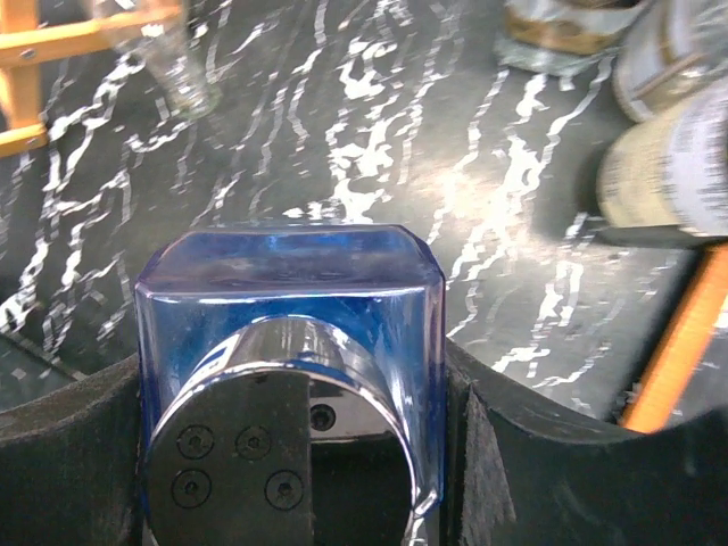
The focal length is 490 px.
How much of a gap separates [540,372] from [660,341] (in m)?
0.080

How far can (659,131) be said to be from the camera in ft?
0.735

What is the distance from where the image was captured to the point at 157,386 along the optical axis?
0.315 feet

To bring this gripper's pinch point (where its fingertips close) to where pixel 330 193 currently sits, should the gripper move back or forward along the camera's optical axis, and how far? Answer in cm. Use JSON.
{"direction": "forward", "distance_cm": 22.2}

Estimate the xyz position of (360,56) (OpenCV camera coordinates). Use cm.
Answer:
(-0.3, -15.8, 36.1)

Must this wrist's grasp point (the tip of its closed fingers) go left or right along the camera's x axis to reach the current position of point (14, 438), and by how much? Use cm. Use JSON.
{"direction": "left", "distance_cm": 2.7}

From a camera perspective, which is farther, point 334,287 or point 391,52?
point 391,52

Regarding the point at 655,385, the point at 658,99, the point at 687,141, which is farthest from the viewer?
the point at 655,385

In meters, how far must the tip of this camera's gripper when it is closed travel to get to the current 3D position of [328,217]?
0.231

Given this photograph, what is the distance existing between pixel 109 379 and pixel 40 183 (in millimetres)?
396

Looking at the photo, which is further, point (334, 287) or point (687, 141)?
point (687, 141)

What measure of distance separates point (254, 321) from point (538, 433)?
0.054m

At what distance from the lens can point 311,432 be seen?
8.1 centimetres

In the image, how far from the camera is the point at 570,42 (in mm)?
286

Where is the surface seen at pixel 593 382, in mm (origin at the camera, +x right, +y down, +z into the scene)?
(160, 77, 354)

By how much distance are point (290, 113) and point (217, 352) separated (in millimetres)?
313

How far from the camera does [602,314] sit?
0.350m

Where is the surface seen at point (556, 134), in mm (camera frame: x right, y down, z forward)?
(131, -95, 346)

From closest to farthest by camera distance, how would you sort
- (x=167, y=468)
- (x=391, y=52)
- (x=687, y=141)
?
(x=167, y=468) < (x=687, y=141) < (x=391, y=52)

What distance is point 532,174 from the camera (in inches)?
13.78

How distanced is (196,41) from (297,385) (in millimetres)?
378

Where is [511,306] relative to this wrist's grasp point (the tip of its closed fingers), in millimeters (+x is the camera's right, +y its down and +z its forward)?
(122, 5, 210)

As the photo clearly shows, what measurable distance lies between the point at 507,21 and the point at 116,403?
0.305 meters

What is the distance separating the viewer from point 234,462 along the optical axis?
7.8cm

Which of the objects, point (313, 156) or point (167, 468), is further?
point (313, 156)

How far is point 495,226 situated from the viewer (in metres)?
0.356

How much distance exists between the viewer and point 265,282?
0.099 meters
